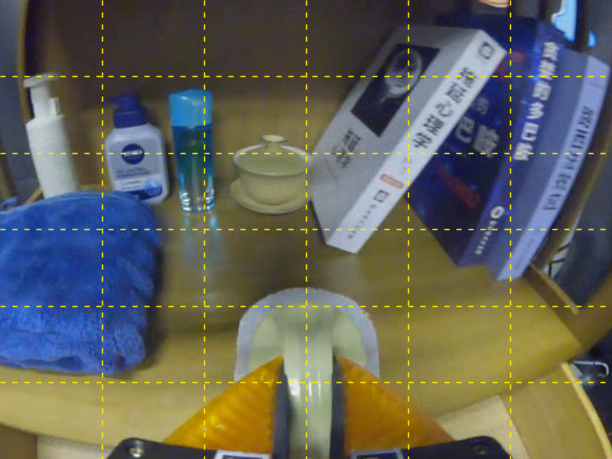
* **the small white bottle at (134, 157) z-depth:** 31 cm
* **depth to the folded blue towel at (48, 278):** 17 cm
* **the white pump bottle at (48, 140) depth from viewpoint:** 26 cm
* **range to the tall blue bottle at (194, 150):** 31 cm
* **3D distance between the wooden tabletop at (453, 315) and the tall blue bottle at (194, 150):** 29 cm
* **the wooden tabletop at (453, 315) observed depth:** 25 cm
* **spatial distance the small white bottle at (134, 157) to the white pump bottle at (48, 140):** 10 cm
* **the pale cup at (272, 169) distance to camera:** 31 cm
